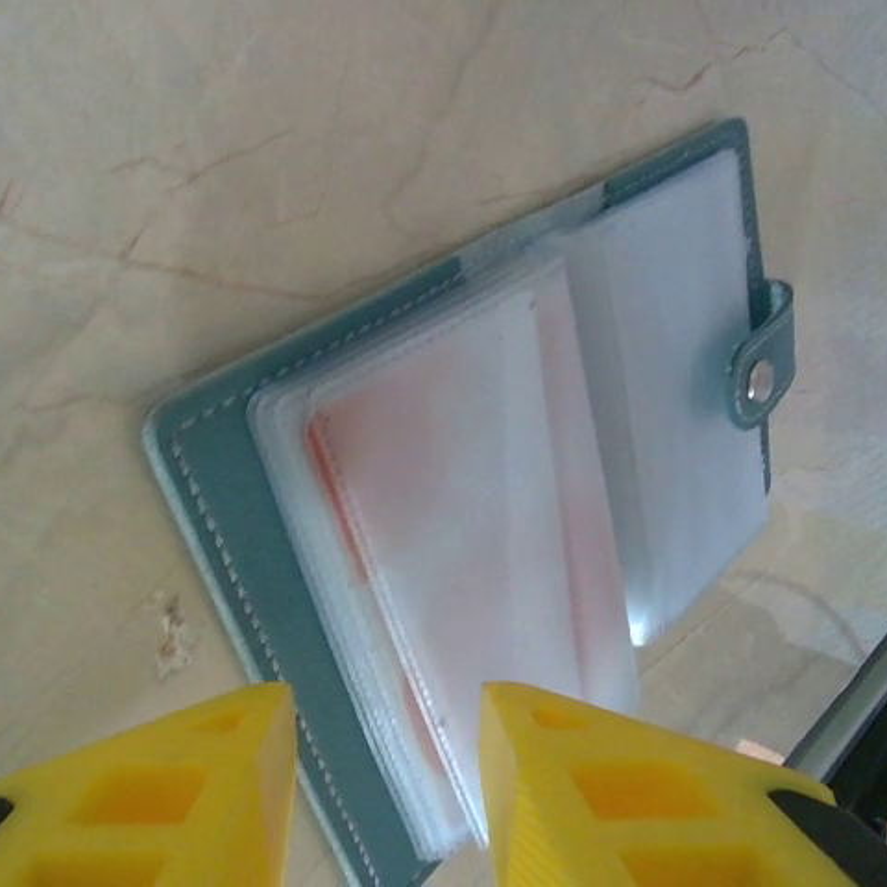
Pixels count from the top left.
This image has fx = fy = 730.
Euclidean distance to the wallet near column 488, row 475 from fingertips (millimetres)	43
